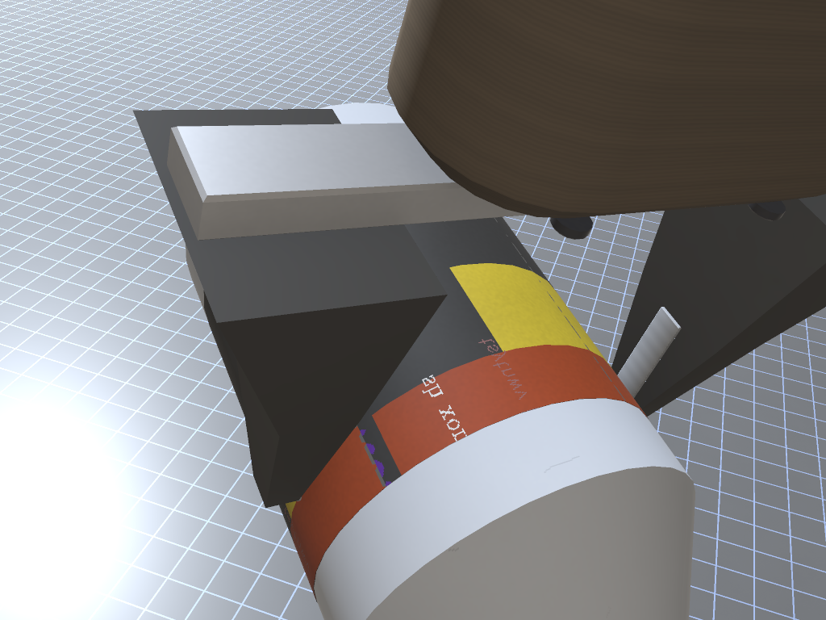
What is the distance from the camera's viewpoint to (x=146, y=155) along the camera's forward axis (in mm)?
844

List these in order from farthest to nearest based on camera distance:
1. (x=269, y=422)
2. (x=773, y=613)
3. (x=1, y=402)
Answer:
1. (x=1, y=402)
2. (x=773, y=613)
3. (x=269, y=422)

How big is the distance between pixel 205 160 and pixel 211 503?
1.399 feet

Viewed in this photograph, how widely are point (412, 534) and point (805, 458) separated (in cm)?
51.9

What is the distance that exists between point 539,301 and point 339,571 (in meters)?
0.058

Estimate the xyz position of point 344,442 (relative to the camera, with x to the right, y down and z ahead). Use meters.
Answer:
(-0.011, 0.021, 0.144)

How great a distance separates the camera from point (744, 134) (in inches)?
3.97

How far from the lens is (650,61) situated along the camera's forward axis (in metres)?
0.087

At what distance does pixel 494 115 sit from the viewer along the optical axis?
0.092 m

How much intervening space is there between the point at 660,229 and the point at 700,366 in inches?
1.03

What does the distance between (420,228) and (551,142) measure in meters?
0.073

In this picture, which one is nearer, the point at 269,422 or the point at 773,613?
the point at 269,422

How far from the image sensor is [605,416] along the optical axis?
0.143 meters

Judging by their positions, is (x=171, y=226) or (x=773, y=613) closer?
(x=773, y=613)

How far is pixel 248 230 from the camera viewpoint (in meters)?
0.096

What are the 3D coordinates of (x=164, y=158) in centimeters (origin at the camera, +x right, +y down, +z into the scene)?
(-2.9, -1.7, 10.3)

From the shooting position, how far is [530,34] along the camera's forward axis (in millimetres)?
86

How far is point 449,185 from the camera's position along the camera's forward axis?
10.5cm

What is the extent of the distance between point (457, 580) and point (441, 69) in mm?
72

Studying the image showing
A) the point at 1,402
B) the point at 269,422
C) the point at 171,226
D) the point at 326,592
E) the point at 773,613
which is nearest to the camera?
the point at 269,422

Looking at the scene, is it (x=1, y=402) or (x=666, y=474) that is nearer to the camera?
(x=666, y=474)

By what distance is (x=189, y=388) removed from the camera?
22.51 inches

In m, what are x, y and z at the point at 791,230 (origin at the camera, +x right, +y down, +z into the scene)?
(0.059, -0.012, 0.141)
